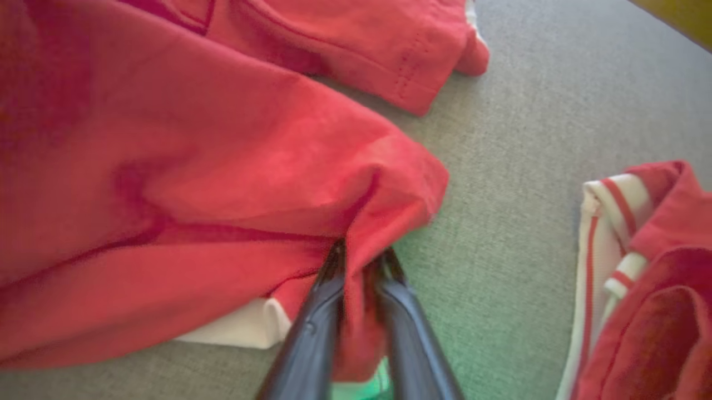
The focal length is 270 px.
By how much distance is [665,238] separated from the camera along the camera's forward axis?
12.0 centimetres
